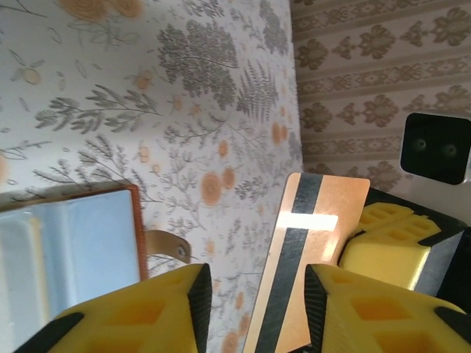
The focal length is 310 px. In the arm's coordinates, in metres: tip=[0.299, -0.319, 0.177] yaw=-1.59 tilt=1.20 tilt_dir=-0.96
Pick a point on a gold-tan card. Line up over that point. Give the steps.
Gold-tan card: at (322, 206)
Spot straight below the gripper: (2, 250)
Offset right in the image: about 0.039 m
Offset up in the image: about 0.022 m
Image right, in the arm's axes = (cos(yaw), sin(yaw)) = (cos(-1.59), sin(-1.59)) = (-0.019, -1.000)
Image up, in the arm's axes = (-sin(yaw), cos(yaw)) = (1.000, -0.019)
Move = offset right * image right + offset up * image up = 0.039 * (-0.019, -1.000) + 0.022 * (1.000, -0.019) = (0.021, -0.039) m
Target = tip + move = (0.299, -0.319) + (0.021, -0.039) = (0.320, -0.358) m
Distance to move = sqrt(0.021^2 + (-0.039)^2) = 0.044 m
Already lined up (within 0.02 m)? 0.044 >= 0.02, so no
